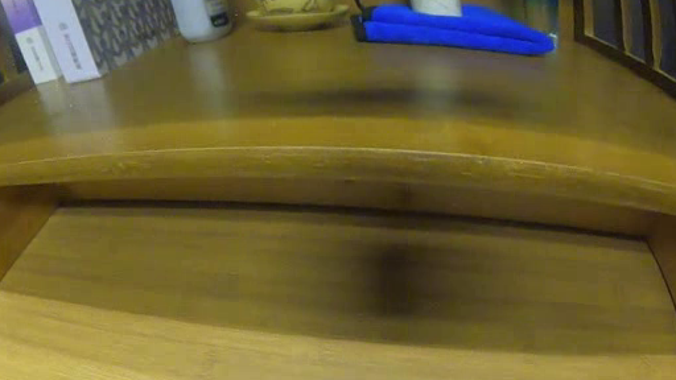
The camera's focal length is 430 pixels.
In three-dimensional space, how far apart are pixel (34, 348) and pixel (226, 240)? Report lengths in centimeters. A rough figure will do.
~15 cm
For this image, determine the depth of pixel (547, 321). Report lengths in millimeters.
~218 mm
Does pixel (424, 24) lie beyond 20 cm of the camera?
yes
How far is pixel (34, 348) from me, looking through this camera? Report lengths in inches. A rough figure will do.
~7 in
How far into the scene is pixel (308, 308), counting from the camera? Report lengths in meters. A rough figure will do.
~0.22 m
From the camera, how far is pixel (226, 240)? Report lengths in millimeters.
~272 mm
